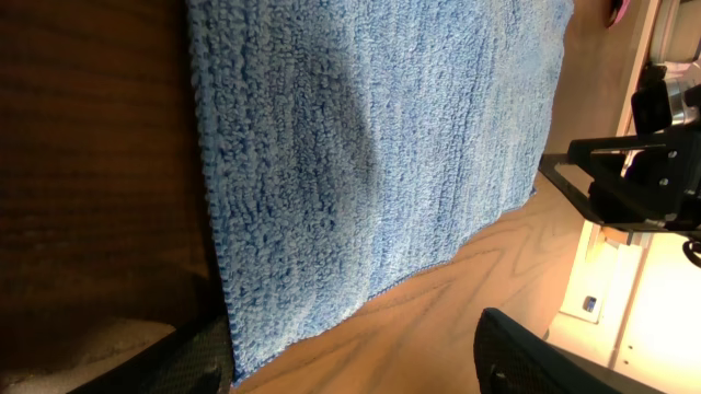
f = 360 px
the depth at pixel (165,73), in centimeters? Approximately 7.1 centimeters.
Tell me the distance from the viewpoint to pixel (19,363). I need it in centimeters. Roughly 6.3 centimeters from the viewpoint.
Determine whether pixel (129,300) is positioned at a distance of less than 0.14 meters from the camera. Yes.
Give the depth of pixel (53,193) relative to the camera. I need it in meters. That's 0.062 meters.
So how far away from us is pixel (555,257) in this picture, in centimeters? It's roughly 54.7 centimeters from the lens.
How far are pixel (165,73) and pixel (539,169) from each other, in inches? Roughly 13.1 inches.
